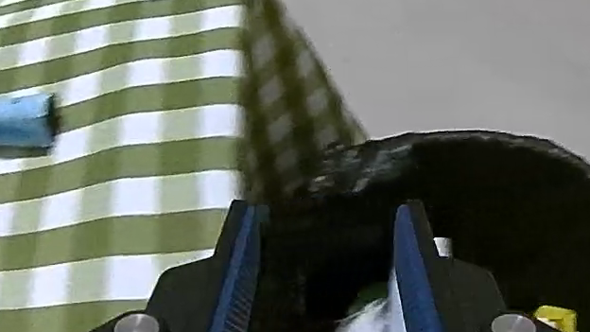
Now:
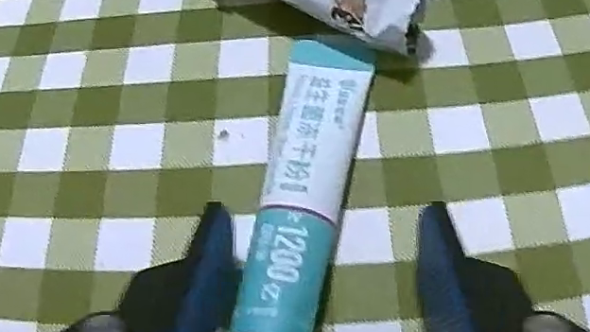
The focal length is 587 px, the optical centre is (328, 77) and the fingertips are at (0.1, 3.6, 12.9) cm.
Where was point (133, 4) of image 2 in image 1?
out of view
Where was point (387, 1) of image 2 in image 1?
out of view
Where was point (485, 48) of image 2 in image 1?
[24, 219]
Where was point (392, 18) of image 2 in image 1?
out of view
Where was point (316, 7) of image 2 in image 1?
out of view
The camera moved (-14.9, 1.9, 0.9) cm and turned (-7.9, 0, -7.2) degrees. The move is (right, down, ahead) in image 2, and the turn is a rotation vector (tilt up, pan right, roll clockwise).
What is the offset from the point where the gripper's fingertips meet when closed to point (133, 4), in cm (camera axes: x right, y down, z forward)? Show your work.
In image 1: out of view, so can't triangulate
Estimated depth ~ 18.4 cm
Right of the camera ~ -6.4 cm
Down from the camera ~ -2.4 cm
From the fingertips = (right, down, depth) - fingertips = (-6.4, -2.4, 18.4) - (0.1, 3.6, 12.9) = (-6.5, -6.0, 5.5) cm
Would closing now pinch that exact spot? no
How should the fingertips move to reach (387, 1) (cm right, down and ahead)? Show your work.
In image 1: out of view, so can't triangulate
Estimated depth ~ 16.0 cm
Right of the camera = (x - centre x) * depth / focal length = (387 - 328) * 16.0 / 587 = 1.6 cm
Down from the camera = (y - centre y) * depth / focal length = (1 - 77) * 16.0 / 587 = -2.1 cm
From the fingertips = (right, down, depth) - fingertips = (1.6, -2.1, 16.0) - (0.1, 3.6, 12.9) = (1.5, -5.7, 3.1) cm
Would closing now pinch that exact spot? no
